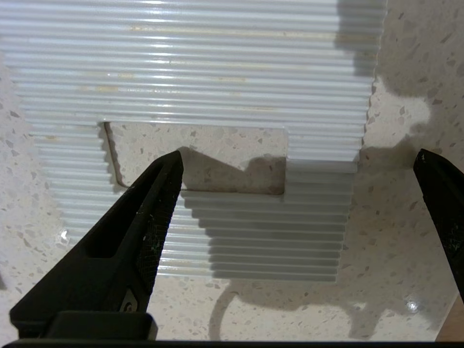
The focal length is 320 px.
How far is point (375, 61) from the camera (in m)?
0.107
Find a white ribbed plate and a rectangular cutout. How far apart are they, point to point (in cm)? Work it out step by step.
White ribbed plate: pixel (243, 63), depth ≈ 10.9 cm
Rectangular cutout: pixel (232, 155), depth ≈ 12.6 cm
Difference in the image plane ≈ 3.1 cm
Depth difference = 12.6 - 10.9 = 1.7 cm
Straight-line distance = √(difference in the image plane² + depth difference²) = √(3.1² + 1.7²) = 3.5 cm
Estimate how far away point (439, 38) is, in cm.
10.3
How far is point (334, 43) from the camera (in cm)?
10.5
